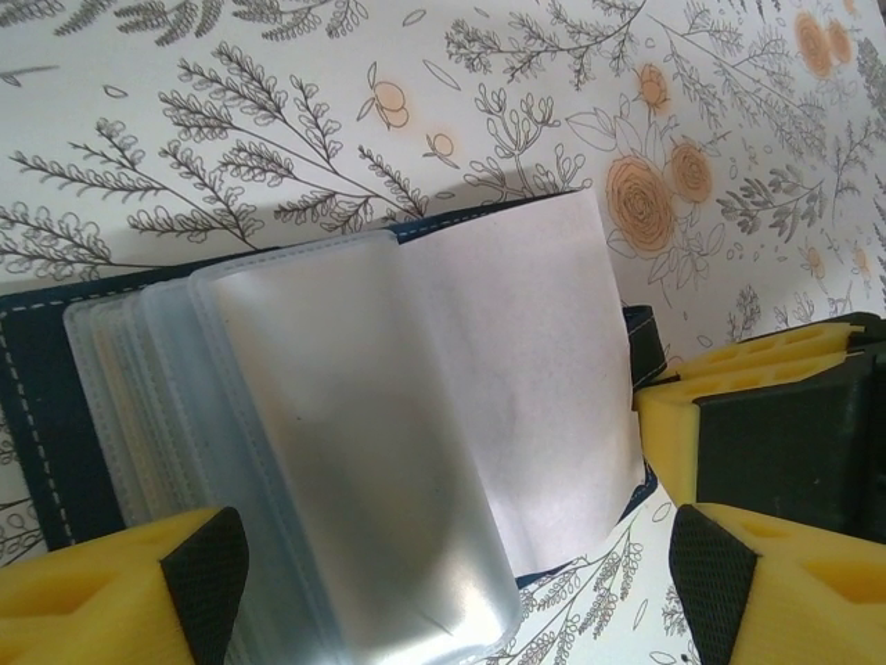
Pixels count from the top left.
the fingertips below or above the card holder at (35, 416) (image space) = Below
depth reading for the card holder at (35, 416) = 10 cm
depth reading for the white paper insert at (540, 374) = 14 cm
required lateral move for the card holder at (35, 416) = Left
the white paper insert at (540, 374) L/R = Right
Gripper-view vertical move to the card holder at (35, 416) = Up
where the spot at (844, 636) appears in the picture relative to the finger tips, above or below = Below
